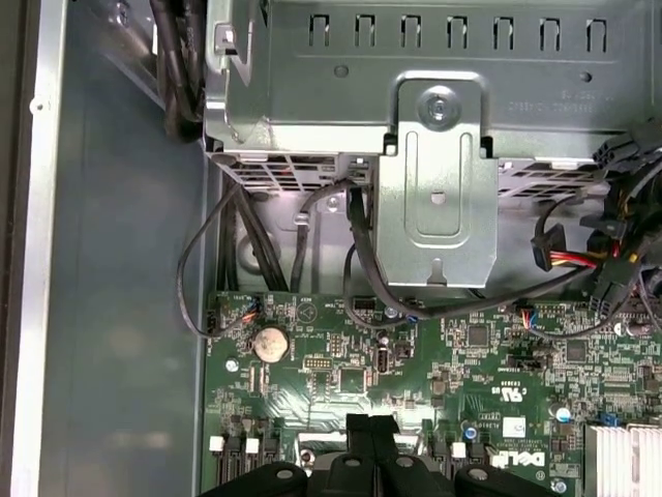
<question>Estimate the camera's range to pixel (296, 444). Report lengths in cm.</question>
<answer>24.2cm.</answer>
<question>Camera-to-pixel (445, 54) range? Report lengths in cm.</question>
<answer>16.6cm.</answer>
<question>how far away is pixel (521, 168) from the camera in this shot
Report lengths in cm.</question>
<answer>18.0cm.</answer>
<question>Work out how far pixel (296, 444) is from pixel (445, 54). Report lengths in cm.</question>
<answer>22.0cm.</answer>
